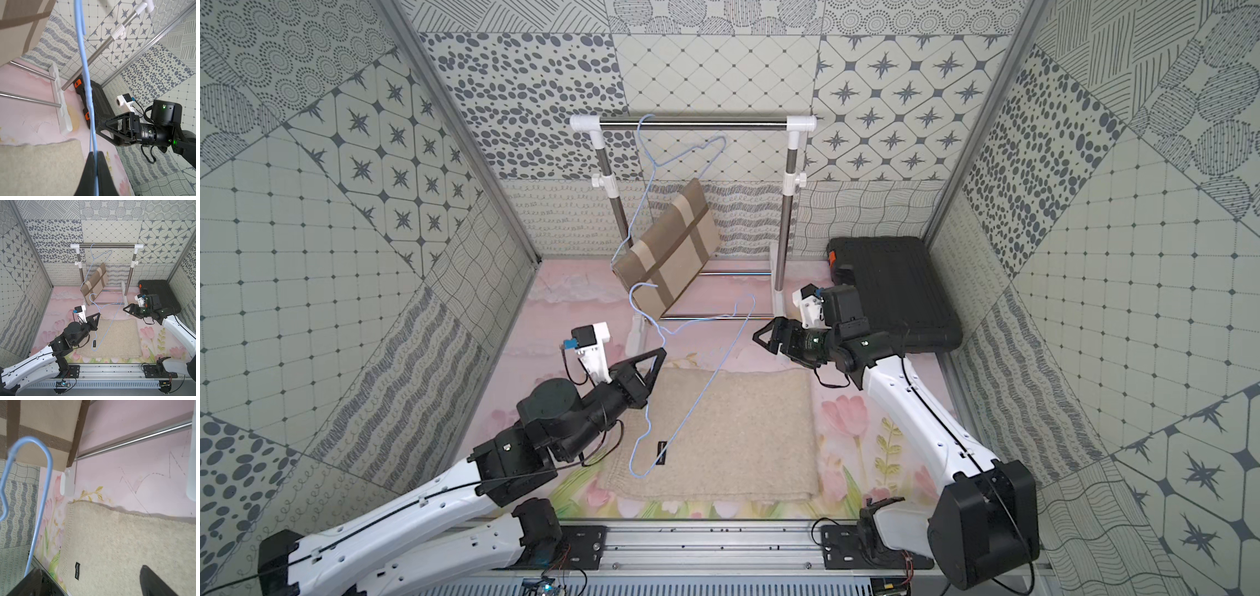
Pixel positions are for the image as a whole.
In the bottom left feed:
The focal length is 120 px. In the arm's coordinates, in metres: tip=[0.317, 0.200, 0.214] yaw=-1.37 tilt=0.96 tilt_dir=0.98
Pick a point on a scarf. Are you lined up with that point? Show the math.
Scarf: pixel (142, 548)
Where the gripper would land if lowered straight down: (159, 546)
Error right in the picture ≈ -0.033 m
Error up in the picture ≈ -0.008 m
Picture right, in the arm's axes = (cos(yaw), sin(yaw)) = (cos(-1.37), sin(-1.37)) = (0.199, -0.980)
Picture up, in the arm's axes = (-sin(yaw), cos(yaw)) = (0.980, 0.199)
Move = error right × picture right + error up × picture up = -0.033 × (0.199, -0.980) + (-0.008) × (0.980, 0.199) = (-0.014, 0.031) m
New position = tip + move = (0.317, 0.200) + (-0.014, 0.031) = (0.303, 0.231) m
Length of the move = √((-0.014)² + 0.031²) = 0.034 m
Lined up (within 0.02 m)? 0.034 ≥ 0.02, so no
